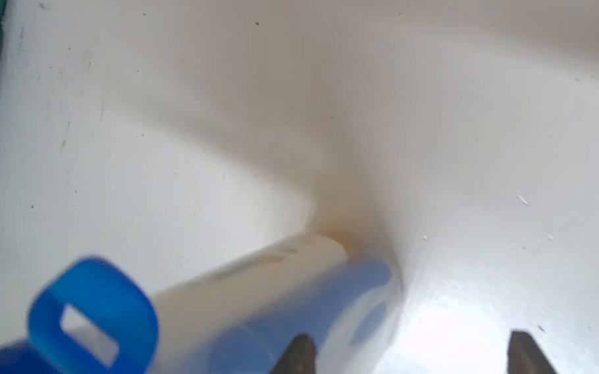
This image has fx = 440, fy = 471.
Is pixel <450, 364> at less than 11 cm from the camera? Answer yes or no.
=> No
